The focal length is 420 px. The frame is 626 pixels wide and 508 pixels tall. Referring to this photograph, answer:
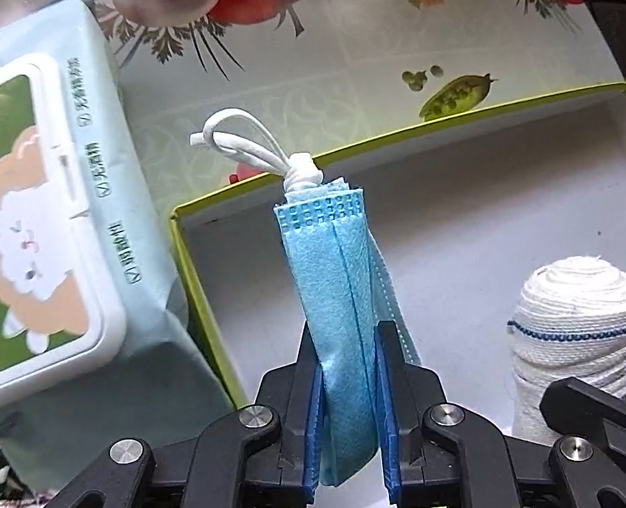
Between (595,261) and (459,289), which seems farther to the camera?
(459,289)

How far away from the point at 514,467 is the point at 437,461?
0.63 inches

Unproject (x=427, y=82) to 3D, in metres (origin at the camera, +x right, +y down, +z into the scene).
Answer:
(0.058, -0.088, 0.198)

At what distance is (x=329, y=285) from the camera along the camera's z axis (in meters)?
0.102

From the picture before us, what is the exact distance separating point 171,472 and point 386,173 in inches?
5.95

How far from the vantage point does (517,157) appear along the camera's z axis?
20.2cm

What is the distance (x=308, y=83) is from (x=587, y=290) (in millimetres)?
147

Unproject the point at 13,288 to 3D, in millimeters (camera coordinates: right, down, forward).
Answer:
(-80, 10, 91)

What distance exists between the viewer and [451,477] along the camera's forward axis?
0.222 ft

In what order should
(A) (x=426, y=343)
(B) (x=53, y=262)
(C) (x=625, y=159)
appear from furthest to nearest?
(C) (x=625, y=159) > (A) (x=426, y=343) > (B) (x=53, y=262)

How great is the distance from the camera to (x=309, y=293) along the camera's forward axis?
0.101 meters

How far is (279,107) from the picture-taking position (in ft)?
0.594

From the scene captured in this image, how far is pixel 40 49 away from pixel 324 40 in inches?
5.29

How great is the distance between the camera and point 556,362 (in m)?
0.107

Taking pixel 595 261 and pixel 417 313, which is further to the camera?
pixel 417 313

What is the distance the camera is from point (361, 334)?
0.342 ft

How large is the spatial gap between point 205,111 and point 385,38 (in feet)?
0.330

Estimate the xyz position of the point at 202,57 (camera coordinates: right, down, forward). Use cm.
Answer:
(-5.3, -9.0, 17.5)

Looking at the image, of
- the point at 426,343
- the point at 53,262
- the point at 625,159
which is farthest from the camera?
the point at 625,159

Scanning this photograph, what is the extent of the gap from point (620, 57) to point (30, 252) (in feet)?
2.387

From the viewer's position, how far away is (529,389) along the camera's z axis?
116 mm

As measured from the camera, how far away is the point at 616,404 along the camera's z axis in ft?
0.293
